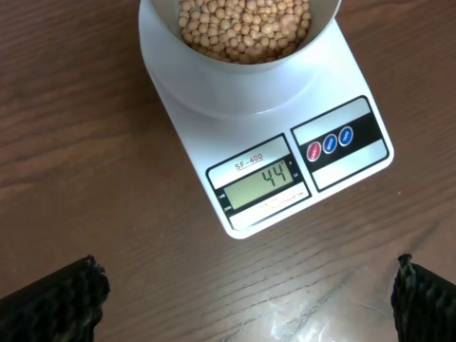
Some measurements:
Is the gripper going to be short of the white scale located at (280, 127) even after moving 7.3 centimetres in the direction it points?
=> yes
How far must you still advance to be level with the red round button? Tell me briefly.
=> 15.5 centimetres along the approach axis.
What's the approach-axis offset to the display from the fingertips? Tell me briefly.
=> 14.3 centimetres in the pointing direction.
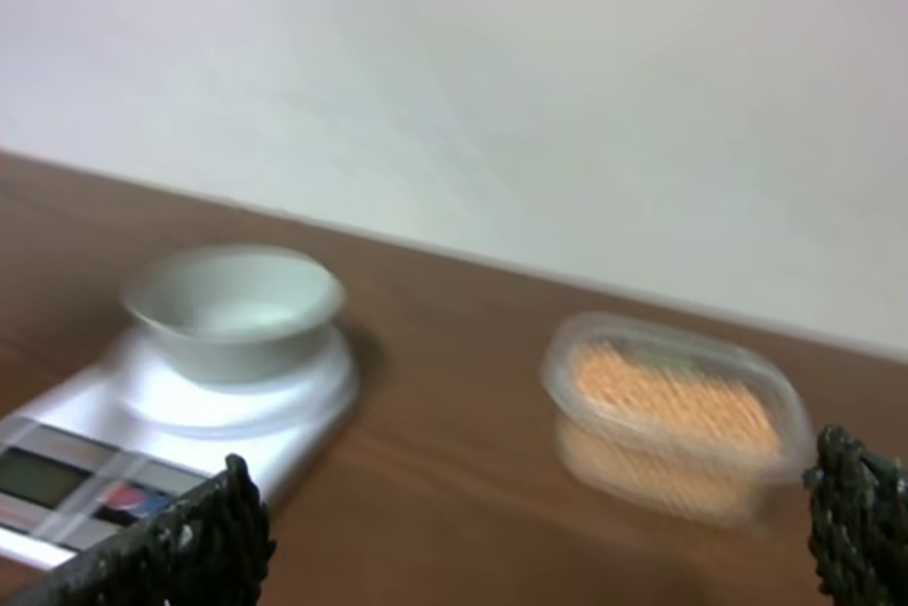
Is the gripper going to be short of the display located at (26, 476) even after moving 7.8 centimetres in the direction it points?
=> yes
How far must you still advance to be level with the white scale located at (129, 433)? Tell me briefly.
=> 18.6 centimetres along the approach axis.
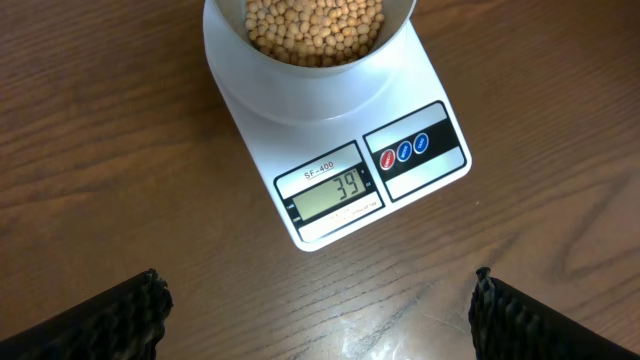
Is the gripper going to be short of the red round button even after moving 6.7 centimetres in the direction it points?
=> yes
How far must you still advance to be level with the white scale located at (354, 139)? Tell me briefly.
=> 15.8 centimetres along the approach axis.
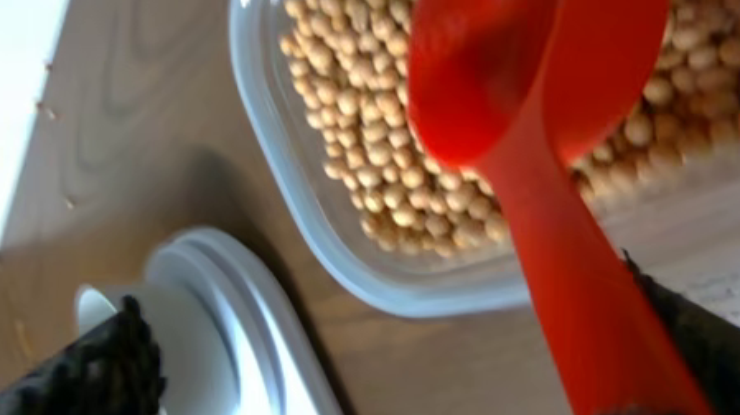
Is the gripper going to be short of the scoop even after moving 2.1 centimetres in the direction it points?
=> yes
